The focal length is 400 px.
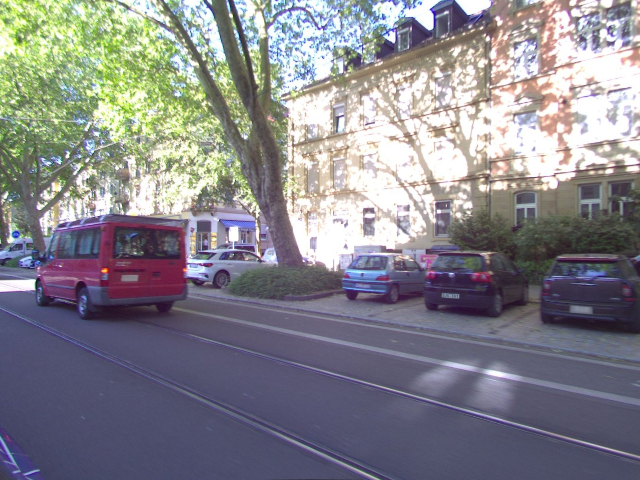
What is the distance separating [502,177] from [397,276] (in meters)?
11.4

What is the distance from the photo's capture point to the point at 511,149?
19295 mm

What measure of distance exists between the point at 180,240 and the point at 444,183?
53.2 ft

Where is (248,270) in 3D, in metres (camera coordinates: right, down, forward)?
(-2.51, 1.04, 13.95)

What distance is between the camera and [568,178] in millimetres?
17210

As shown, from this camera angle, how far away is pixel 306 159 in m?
28.3

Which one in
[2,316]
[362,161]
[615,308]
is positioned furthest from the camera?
[362,161]

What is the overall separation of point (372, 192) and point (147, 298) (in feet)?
60.7

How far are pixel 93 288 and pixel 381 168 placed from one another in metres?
18.8

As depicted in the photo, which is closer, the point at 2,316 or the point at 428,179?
the point at 2,316

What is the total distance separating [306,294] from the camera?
1185 centimetres

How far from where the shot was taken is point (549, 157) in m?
18.3

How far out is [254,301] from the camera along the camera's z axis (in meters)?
11.8

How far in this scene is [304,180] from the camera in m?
28.4

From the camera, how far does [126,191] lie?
159ft

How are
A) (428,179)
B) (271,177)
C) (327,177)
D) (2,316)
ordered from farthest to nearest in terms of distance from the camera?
(327,177) → (428,179) → (271,177) → (2,316)

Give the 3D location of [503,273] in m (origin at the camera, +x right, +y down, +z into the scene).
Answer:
(3.98, 0.71, 8.73)

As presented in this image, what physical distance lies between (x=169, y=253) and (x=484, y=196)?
1653cm

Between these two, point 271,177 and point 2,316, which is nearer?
point 2,316

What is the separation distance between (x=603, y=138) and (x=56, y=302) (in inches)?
786

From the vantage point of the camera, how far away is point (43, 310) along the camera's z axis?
9434 millimetres

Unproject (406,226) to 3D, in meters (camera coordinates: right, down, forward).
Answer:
(4.98, -0.77, 23.09)

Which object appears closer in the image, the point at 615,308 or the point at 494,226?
the point at 615,308
